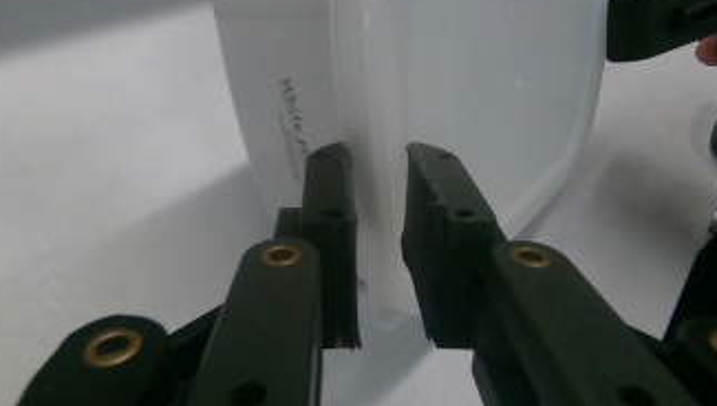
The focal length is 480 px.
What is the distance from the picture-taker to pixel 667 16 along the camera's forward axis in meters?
0.161

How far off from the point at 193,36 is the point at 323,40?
13.4 cm

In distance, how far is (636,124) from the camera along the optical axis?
33.2 cm

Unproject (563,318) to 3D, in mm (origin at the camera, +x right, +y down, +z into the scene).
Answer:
(26, 15, 62)

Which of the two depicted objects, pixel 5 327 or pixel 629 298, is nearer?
pixel 5 327

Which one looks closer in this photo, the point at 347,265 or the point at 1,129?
the point at 347,265

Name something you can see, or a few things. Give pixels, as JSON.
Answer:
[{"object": "container", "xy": [453, 73]}]

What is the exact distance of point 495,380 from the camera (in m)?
0.076

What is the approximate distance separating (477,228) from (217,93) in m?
0.153

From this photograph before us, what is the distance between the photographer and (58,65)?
17.9 cm

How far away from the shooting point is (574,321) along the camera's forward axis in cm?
6.2

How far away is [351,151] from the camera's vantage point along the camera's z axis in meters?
0.108

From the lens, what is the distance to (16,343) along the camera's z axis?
0.419ft

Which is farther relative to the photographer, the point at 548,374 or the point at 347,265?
the point at 347,265

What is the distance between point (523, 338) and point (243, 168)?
14.4cm

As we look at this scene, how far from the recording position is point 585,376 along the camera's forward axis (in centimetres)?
5.3

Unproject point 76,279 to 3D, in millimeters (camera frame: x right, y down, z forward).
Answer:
(-85, 23, 142)

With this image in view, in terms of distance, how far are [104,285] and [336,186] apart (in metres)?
0.095
